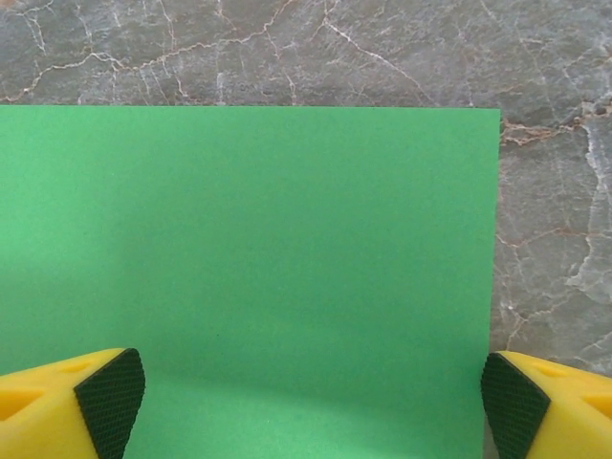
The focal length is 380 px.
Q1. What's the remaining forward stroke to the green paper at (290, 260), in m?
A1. 0.018m

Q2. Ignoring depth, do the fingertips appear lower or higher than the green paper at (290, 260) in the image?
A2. lower

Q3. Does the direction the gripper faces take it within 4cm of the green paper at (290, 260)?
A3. yep

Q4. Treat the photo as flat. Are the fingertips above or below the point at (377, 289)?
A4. below

